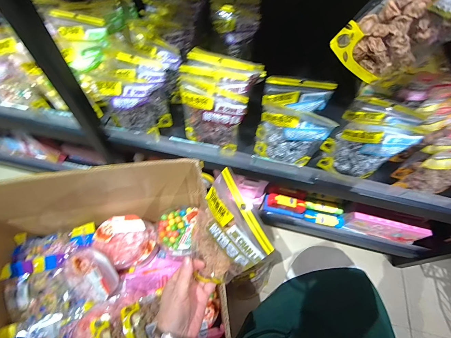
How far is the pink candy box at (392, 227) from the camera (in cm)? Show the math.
Endpoints: (344, 214), (431, 235)
Physical size ≈ 24.4 cm
Size in the image = sqrt((431 - 344)^2 + (235 - 214)^2) = 89 px
Focal length ≈ 240 px
Distance from the camera = focal length * physical size / size in the image = 240 * 24.4 / 89 = 65.8 cm
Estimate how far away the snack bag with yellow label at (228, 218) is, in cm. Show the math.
Endpoints: (218, 172), (267, 256)
Physical size ≈ 13.0 cm
Size in the image = sqrt((267 - 218)^2 + (256 - 172)^2) = 97 px
Distance from the camera = focal length * physical size / size in the image = 240 * 13.0 / 97 = 32.2 cm
